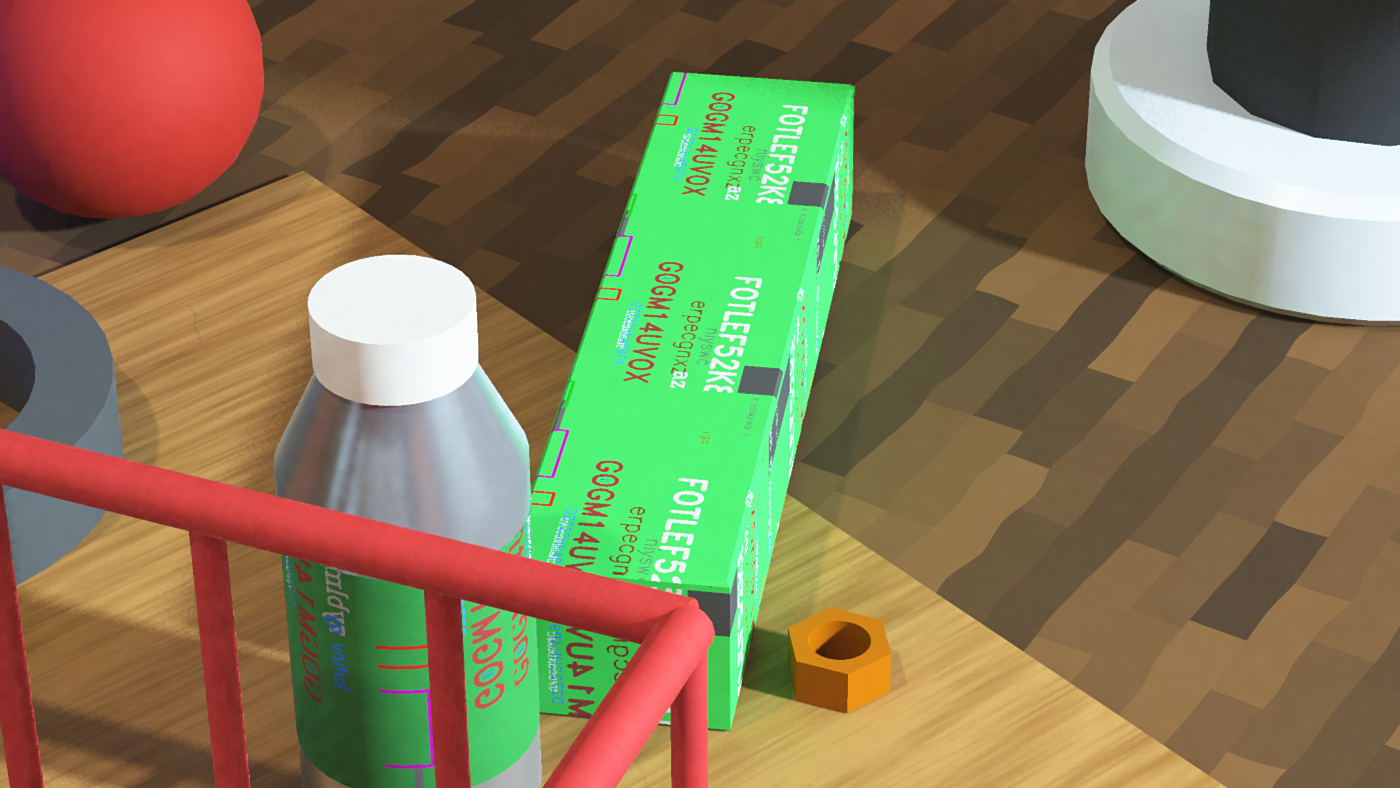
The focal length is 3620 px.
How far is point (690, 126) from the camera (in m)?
0.850
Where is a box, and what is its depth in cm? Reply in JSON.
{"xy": [697, 370], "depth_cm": 76.4}
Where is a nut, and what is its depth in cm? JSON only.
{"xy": [839, 660], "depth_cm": 72.5}
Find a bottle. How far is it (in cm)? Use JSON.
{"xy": [418, 467], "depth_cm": 64.7}
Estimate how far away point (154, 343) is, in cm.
84.2
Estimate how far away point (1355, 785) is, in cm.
71.2
